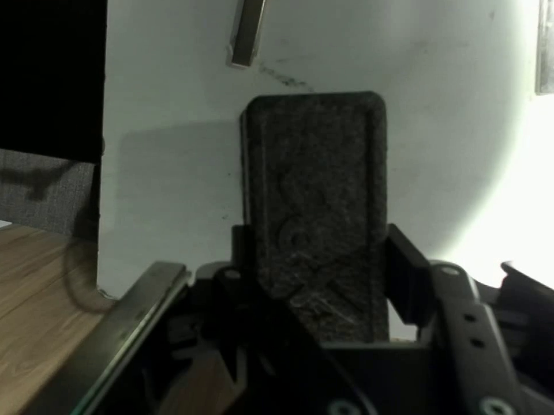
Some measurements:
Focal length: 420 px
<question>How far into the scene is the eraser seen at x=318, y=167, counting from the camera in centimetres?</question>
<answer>15.3 cm</answer>
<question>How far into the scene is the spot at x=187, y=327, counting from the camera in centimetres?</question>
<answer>11.3 cm</answer>
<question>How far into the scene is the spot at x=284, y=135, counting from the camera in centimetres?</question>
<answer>15.2 cm</answer>
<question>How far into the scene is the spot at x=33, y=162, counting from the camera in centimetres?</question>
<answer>116.5 cm</answer>
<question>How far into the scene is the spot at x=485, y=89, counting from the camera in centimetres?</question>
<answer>20.8 cm</answer>
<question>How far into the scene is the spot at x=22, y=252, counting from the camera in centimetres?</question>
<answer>98.7 cm</answer>
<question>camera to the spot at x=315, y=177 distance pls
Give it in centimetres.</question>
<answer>15.3 cm</answer>
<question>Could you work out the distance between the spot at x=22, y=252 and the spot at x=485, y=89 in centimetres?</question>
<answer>107.2 cm</answer>
